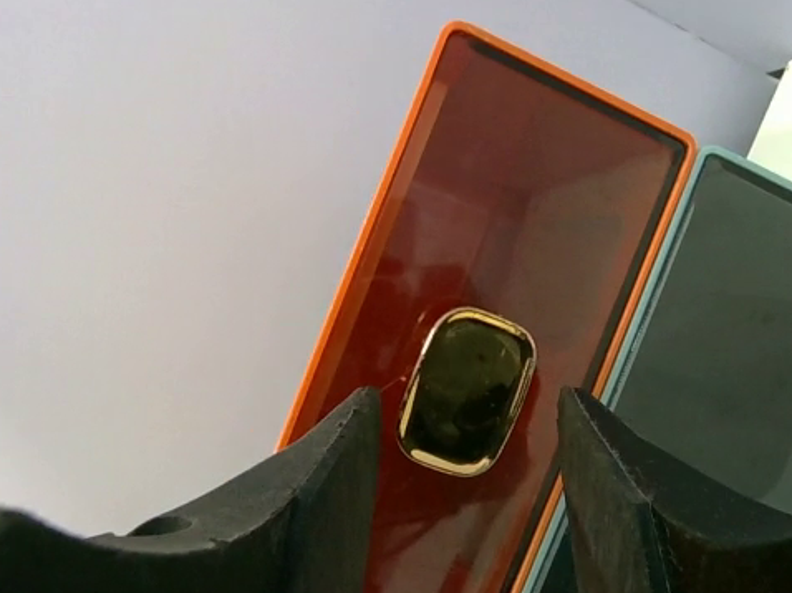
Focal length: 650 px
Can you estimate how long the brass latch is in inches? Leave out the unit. 1.5
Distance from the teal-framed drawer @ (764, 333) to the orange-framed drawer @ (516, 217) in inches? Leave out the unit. 2.6
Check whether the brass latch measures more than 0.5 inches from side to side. Yes
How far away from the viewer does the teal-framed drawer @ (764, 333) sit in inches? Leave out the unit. 6.1
